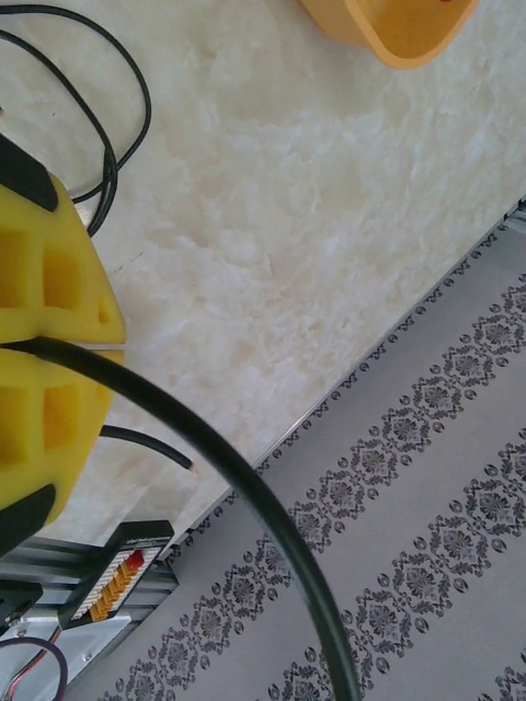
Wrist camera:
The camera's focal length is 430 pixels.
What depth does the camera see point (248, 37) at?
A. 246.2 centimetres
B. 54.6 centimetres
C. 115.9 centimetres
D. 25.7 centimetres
D.
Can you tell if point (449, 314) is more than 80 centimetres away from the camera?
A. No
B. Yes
A.
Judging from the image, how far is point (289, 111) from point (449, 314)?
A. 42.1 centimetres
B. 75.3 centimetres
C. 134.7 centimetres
A.
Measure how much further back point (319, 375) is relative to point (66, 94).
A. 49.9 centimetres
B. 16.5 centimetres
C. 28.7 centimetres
C.
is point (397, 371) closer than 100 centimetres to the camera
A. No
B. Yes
B.
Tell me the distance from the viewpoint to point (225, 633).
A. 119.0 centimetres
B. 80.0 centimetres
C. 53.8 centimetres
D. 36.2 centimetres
C.
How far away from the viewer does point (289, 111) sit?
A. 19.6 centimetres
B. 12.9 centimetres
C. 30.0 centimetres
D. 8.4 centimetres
C.
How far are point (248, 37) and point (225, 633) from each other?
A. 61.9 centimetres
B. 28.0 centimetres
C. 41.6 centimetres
A.
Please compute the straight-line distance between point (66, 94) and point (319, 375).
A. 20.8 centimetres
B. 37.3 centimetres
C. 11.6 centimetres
B.
